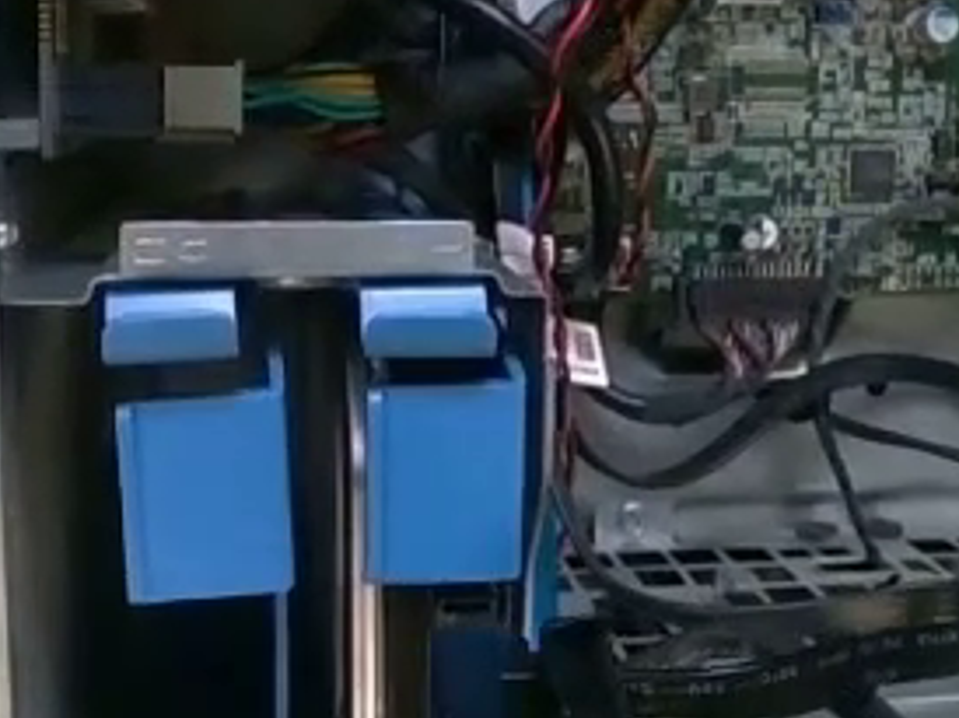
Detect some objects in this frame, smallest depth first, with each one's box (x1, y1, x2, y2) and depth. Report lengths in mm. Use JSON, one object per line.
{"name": "blue plastic drive caddy", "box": [102, 287, 294, 602], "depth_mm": 172}
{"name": "blue plastic drive caddy", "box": [357, 284, 528, 585], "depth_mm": 176}
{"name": "multicolored wire bundle", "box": [245, 63, 385, 130], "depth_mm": 241}
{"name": "black cable", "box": [318, 140, 472, 221], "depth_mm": 259}
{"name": "black cable", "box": [546, 480, 766, 627], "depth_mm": 296}
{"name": "black cable", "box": [581, 375, 774, 427], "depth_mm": 317}

